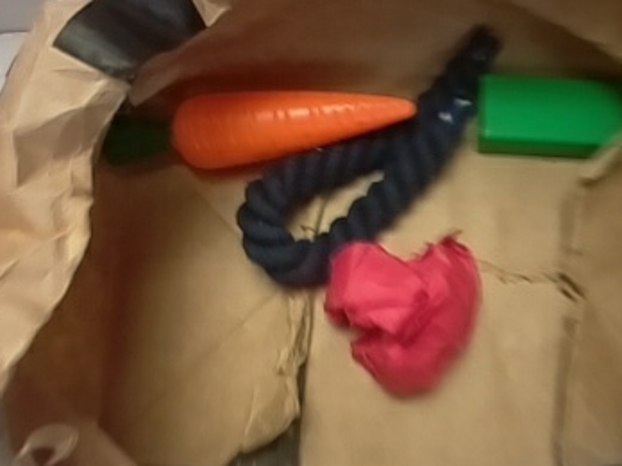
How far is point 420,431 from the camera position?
225 mm

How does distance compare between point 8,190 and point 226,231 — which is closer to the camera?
point 8,190

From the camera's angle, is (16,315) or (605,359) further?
(605,359)

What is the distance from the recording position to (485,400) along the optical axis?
227 millimetres

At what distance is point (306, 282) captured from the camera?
0.23 metres

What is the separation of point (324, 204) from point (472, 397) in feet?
0.32

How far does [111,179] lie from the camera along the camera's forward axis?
249 millimetres

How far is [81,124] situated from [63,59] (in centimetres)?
1.7

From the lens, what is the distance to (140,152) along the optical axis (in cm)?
25.3

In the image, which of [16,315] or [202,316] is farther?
[202,316]

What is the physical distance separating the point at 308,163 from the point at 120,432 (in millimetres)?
132

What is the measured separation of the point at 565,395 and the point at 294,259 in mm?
121

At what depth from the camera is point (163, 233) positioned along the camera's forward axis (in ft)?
0.81

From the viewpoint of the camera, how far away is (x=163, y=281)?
24.3 cm

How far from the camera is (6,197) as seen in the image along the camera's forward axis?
0.16 meters

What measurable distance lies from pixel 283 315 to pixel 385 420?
5.9cm

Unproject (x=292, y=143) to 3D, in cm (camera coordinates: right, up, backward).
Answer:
(-0.7, 3.5, -23.9)

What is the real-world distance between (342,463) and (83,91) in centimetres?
15.9

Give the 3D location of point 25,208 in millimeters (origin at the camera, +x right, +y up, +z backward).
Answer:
(-76, 7, -158)

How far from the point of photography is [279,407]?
0.747 feet

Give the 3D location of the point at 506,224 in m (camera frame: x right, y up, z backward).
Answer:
(0.081, 0.004, -0.244)
